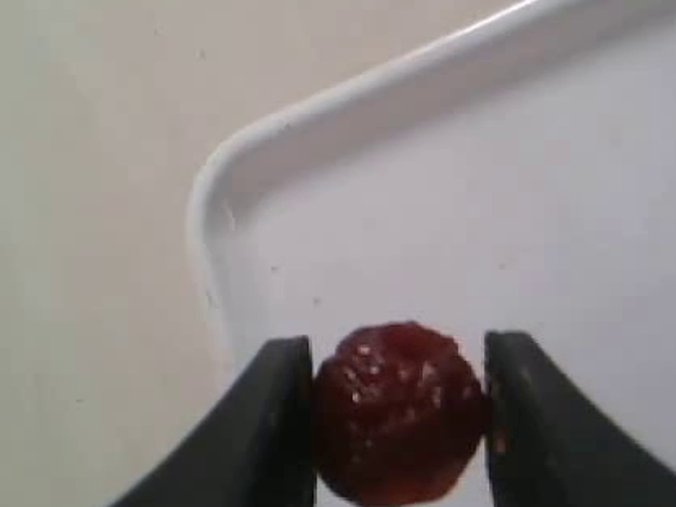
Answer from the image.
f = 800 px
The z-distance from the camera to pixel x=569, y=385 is 9.8 centimeters.
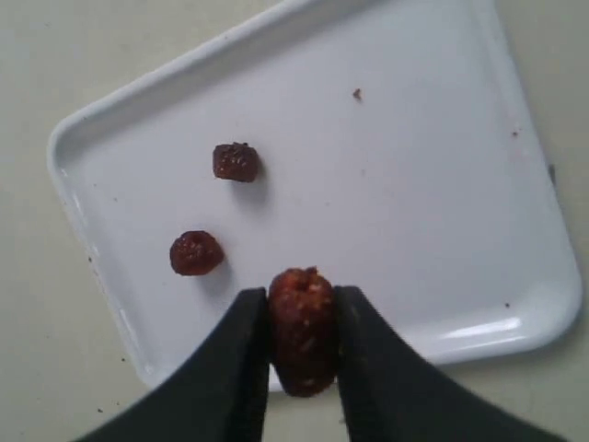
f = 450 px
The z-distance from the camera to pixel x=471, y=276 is 22.5 centimeters.
